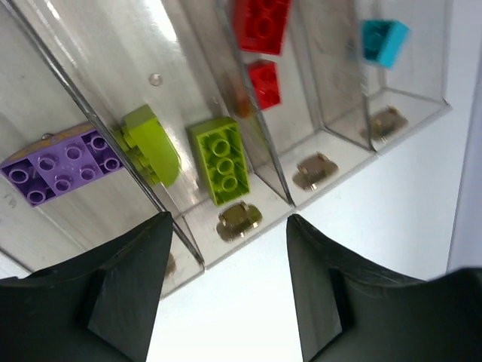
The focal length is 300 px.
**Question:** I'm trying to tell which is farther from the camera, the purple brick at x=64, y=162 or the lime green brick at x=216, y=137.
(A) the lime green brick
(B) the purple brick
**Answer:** A

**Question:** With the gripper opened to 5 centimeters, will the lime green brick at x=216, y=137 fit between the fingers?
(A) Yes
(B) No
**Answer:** A

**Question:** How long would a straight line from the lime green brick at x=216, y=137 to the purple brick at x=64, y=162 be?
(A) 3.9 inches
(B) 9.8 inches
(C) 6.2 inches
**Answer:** A

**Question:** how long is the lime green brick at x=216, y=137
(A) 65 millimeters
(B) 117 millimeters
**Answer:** A

